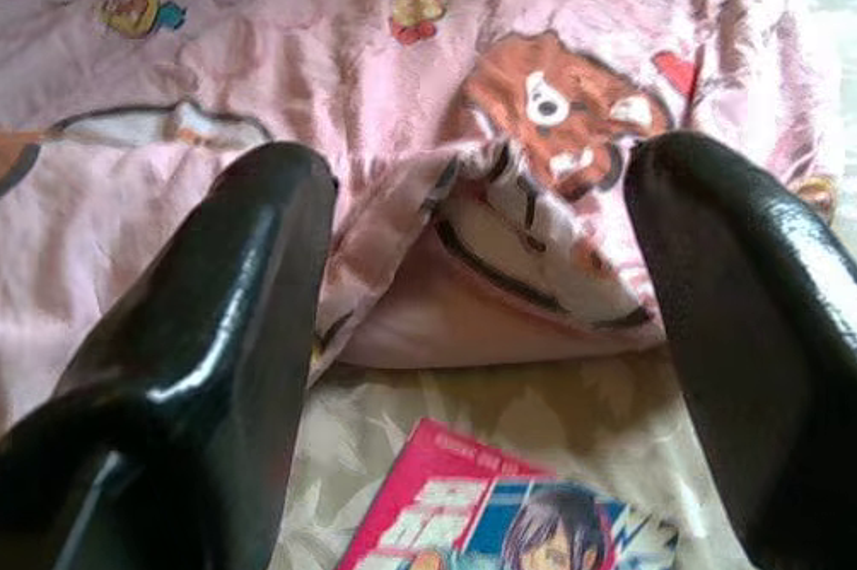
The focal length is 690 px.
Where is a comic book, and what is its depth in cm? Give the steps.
Location: (468, 528)
Edge pixels: (366, 516), (654, 516)
Size in the image = 654 - 366 = 288 px
True size ≈ 14.6 cm
Distance = focal length × true size / size in the image = 690 × 14.6 / 288 = 35.0 cm
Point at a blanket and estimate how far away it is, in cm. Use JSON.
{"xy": [502, 2], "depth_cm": 73.8}
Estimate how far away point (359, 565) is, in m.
0.324
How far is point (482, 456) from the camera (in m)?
0.368
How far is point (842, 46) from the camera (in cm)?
75.5
